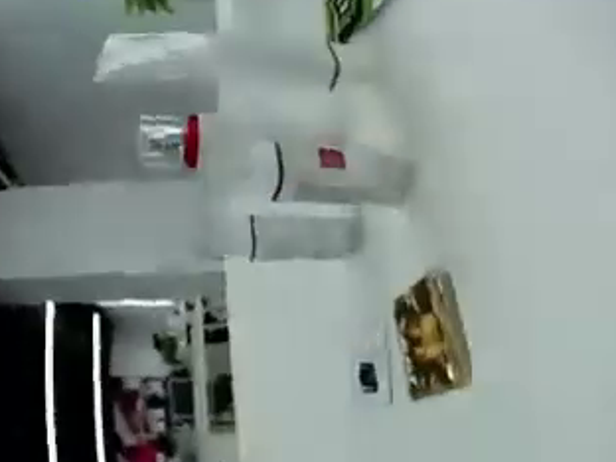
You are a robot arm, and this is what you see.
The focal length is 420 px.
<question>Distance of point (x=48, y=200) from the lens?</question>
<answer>254.1 centimeters</answer>
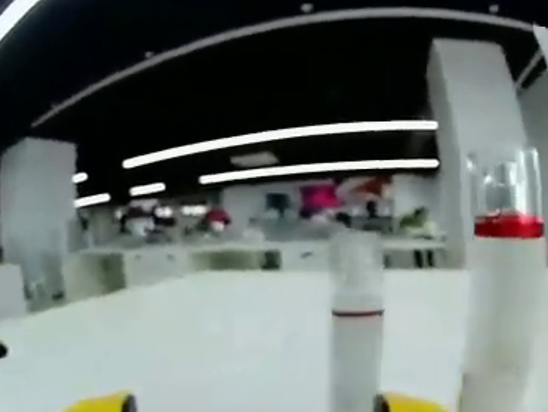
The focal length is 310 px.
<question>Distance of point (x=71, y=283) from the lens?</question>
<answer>313.9 centimeters</answer>
